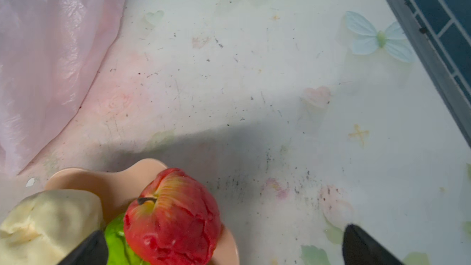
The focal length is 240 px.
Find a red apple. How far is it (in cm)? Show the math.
Location: (172, 222)
Endpoints: (139, 195), (212, 254)
Apparent size = sqrt((212 - 139)**2 + (254 - 195)**2) = 94 px
Actual size ~ 7.0 cm
Depth = focal length * actual size / apparent size = 240 * 7.0 / 94 = 17.9 cm
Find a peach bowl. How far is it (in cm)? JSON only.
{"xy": [118, 187], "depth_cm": 25.3}
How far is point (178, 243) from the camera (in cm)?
16.6
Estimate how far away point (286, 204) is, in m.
0.274
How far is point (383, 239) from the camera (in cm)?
25.3
